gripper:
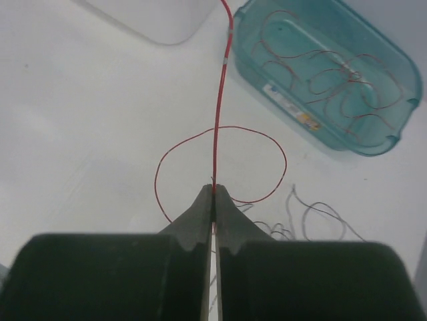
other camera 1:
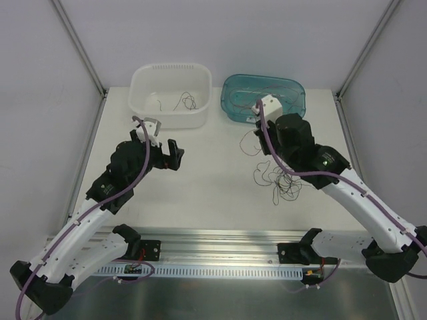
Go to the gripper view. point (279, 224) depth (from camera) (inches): 18.3
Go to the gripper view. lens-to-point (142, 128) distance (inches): 18.1
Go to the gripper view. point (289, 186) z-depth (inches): 19.1
